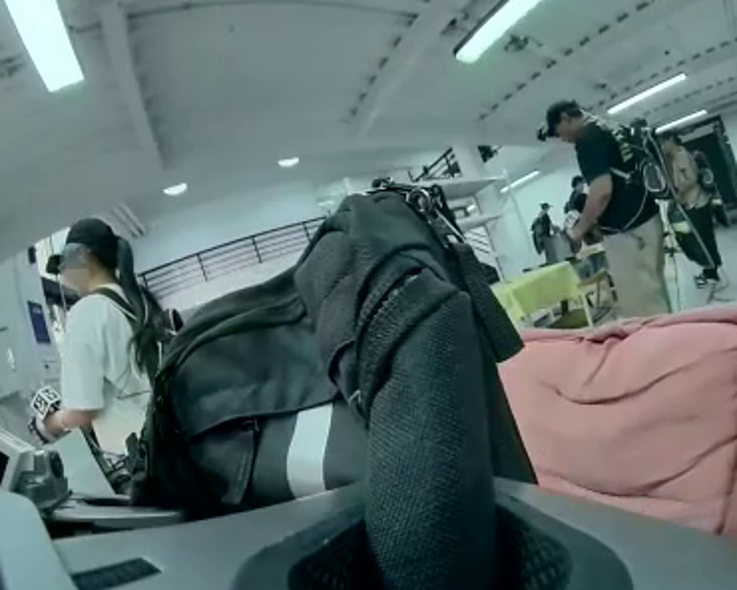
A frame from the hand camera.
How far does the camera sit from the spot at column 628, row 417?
Roughly 0.258 m.

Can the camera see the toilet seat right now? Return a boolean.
false

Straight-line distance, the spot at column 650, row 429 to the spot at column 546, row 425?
Looks like 0.155 m.

